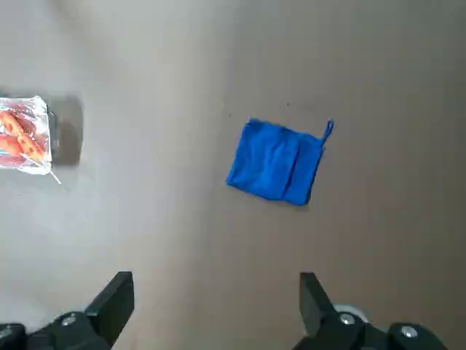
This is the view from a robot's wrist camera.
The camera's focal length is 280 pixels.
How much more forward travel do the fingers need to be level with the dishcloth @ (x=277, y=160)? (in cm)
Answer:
approximately 44 cm
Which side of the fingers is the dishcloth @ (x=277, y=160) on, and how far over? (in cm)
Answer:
10 cm to the right
